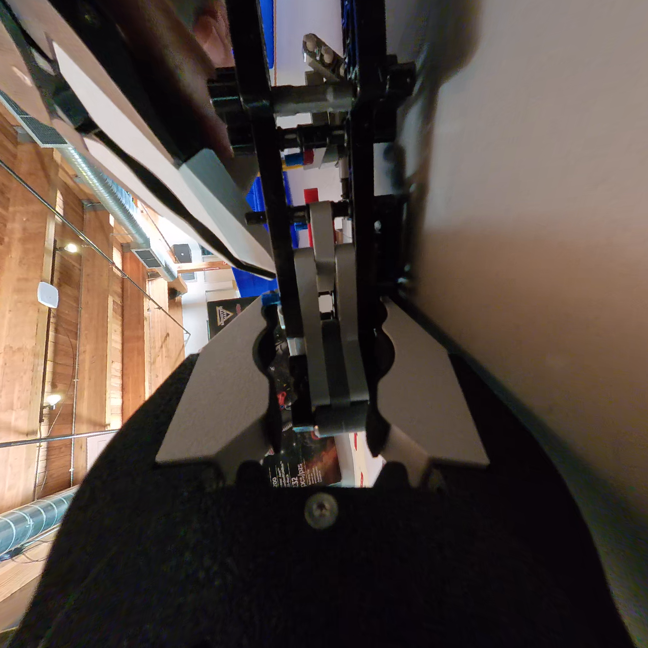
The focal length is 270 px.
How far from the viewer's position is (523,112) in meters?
0.064

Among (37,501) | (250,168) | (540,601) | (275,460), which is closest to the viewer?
(540,601)

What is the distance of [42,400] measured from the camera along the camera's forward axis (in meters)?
2.826

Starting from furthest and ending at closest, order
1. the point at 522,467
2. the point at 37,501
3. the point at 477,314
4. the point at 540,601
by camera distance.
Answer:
the point at 37,501 → the point at 477,314 → the point at 522,467 → the point at 540,601

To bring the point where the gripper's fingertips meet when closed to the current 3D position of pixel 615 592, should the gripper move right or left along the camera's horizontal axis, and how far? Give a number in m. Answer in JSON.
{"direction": "right", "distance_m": 0.063}

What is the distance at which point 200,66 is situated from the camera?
0.326 ft

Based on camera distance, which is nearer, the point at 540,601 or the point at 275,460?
the point at 540,601

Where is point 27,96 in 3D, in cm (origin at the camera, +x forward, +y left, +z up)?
(10.7, 11.7, 9.0)

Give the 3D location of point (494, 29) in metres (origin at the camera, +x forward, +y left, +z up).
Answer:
(0.068, -0.043, 0.074)

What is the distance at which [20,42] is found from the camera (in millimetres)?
83

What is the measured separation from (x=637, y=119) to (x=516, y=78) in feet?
0.101

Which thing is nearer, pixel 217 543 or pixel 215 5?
pixel 217 543

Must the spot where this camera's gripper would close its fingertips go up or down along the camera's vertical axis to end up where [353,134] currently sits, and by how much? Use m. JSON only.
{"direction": "up", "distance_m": 0.051}

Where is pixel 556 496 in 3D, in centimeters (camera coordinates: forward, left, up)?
(5.6, -4.8, -3.5)

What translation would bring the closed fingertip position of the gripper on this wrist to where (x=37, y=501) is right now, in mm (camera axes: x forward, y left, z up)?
(2053, 2324, -1456)

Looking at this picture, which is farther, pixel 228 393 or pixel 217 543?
pixel 228 393

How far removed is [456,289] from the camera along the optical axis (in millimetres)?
95

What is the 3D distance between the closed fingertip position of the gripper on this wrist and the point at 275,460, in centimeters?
26.3

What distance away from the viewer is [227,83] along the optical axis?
0.270 ft

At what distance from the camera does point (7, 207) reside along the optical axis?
10.180 feet

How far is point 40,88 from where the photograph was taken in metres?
0.099

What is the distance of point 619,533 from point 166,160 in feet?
0.529

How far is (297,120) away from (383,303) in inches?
9.19

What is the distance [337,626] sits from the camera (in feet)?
0.125

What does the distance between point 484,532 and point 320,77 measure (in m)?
0.144

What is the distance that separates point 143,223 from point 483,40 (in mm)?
5913

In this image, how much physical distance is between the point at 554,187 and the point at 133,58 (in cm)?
12.4
